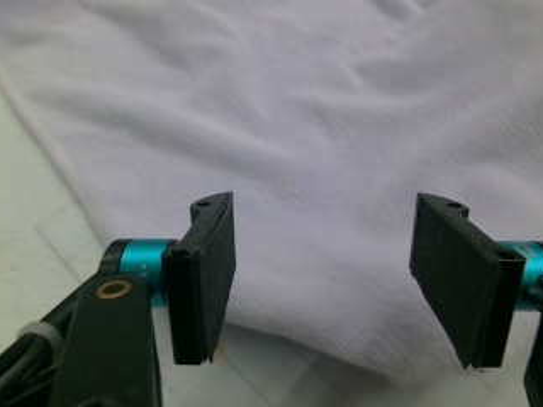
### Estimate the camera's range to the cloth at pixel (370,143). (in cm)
Looks like 19.5 cm.

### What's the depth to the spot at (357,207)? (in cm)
The depth is 17.3 cm.

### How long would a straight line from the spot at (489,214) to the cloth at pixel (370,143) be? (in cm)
roughly 6.8 cm

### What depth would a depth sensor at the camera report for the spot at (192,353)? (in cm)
Estimated at 7.5 cm.

